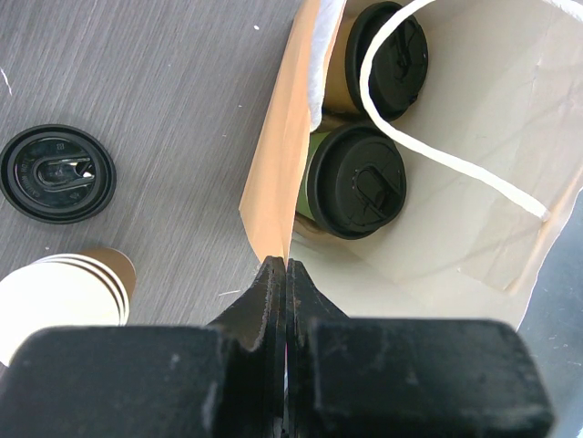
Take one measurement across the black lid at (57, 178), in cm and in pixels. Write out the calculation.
Real size: about 8.6 cm
Opposite edges: (57, 125), (57, 223)
Size in pixels = 223 - 125 = 98 px
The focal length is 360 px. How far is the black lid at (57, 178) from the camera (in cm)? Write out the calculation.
Depth = focal length * real size / size in pixels = 360 * 8.6 / 98 = 31.6 cm
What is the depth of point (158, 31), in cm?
34.6
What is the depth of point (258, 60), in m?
0.368
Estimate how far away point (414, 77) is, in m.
0.276
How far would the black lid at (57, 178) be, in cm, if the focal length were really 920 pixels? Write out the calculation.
Depth = focal length * real size / size in pixels = 920 * 8.6 / 98 = 80.7 cm
